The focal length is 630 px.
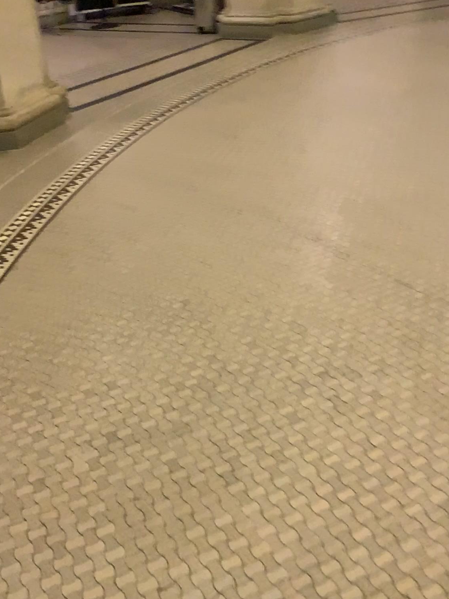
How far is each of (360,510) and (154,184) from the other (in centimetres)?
249

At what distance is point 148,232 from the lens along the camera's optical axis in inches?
122

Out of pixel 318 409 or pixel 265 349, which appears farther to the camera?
pixel 265 349

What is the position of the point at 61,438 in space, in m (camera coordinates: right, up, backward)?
(-0.48, -0.41, -1.85)

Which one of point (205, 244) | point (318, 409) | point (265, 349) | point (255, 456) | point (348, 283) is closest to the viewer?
point (255, 456)

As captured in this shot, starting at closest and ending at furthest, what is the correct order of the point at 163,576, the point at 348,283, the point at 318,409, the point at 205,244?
the point at 163,576
the point at 318,409
the point at 348,283
the point at 205,244

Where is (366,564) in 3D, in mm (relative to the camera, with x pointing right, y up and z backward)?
(326, -607, -1451)

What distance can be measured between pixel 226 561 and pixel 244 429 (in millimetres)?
454

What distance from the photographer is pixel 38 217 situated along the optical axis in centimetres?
333

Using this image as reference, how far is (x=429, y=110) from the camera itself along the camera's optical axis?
457cm

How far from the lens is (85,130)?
15.2ft

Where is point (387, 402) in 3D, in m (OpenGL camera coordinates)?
(0.49, -0.31, -1.93)

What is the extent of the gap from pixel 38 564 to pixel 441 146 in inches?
133

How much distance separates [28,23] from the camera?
4.53m

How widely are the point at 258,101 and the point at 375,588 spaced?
4.18m

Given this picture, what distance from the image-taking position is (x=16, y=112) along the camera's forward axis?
4.51 meters

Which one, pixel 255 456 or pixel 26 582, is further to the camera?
pixel 255 456

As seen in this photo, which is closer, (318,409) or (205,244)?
(318,409)

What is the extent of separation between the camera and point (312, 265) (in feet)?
8.89

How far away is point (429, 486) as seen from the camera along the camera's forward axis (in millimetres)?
1642

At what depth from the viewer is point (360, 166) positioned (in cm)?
370

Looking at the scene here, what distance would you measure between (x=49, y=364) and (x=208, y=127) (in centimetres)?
276

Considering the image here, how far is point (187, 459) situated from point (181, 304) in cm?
84
